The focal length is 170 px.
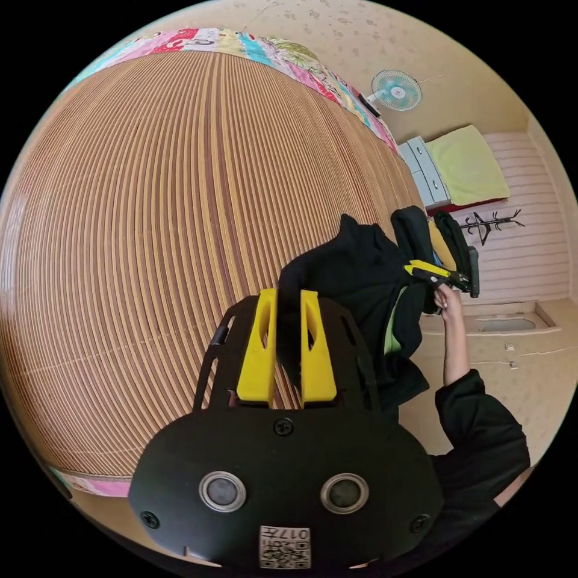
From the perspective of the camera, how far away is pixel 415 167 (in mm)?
1401

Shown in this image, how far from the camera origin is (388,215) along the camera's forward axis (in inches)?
17.58
